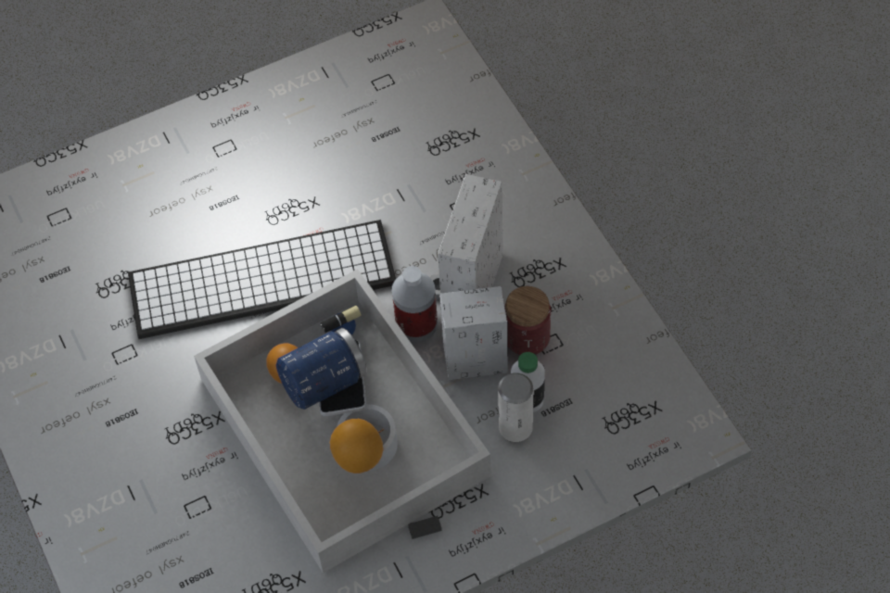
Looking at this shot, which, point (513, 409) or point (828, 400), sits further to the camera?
point (828, 400)

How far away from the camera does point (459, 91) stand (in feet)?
10.114

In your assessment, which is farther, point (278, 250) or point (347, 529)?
point (278, 250)

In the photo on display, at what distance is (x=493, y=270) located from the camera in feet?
9.291

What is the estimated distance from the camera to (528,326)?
2710 mm

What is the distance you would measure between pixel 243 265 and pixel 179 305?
0.127 m

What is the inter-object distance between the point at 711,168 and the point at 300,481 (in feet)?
4.890

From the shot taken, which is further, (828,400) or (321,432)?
(828,400)

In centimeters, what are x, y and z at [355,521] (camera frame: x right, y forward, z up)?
(-13.7, 263.7, -34.4)

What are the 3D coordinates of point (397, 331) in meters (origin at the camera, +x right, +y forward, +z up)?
(-0.076, 2.731, -0.055)

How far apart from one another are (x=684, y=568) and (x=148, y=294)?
1167mm

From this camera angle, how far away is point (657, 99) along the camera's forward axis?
389.8cm

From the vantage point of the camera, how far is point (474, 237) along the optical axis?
8.731ft

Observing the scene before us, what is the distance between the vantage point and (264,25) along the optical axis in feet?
13.311

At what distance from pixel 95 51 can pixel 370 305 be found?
154.5 centimetres

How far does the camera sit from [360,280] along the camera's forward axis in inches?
109.66

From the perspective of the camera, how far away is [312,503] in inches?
104.53
